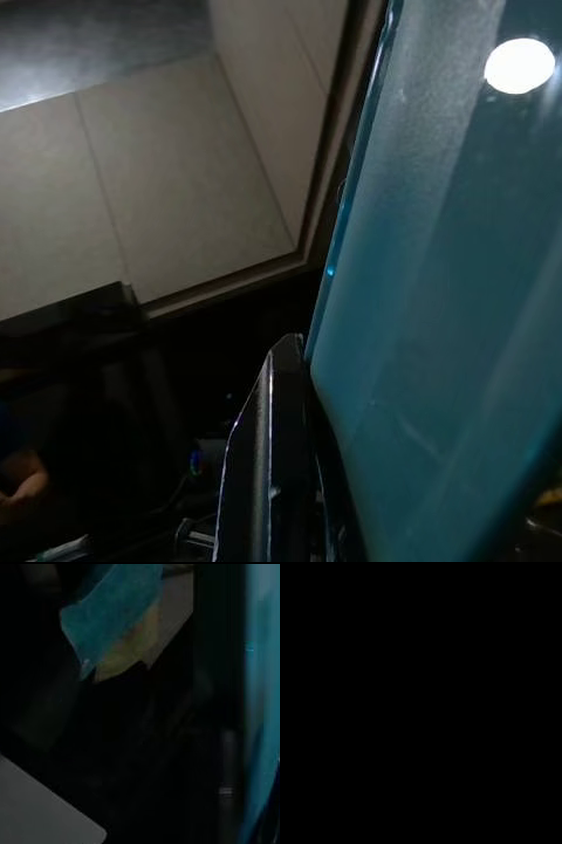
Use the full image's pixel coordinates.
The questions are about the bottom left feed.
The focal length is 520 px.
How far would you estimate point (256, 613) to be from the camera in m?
0.089

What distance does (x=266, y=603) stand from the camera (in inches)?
3.57

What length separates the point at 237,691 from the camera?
8.9 centimetres

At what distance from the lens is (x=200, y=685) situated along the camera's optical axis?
0.324 ft

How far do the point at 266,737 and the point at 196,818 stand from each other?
0.020 metres

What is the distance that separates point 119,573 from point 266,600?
61.2 cm

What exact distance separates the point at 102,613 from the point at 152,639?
0.188 meters

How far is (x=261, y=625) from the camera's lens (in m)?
0.089

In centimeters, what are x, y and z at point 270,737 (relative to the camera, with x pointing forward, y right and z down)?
(9.1, 2.3, 0.6)

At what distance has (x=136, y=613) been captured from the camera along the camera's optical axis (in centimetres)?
79.7

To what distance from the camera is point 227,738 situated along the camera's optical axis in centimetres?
8.3

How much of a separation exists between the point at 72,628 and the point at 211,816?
2.059 feet

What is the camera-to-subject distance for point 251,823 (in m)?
0.086

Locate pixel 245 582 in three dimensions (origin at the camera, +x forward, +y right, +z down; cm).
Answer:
(9.0, 1.9, -2.2)

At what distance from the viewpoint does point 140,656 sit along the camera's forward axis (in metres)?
0.921

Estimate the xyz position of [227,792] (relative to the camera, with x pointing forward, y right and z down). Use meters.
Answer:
(0.080, 0.014, 0.014)
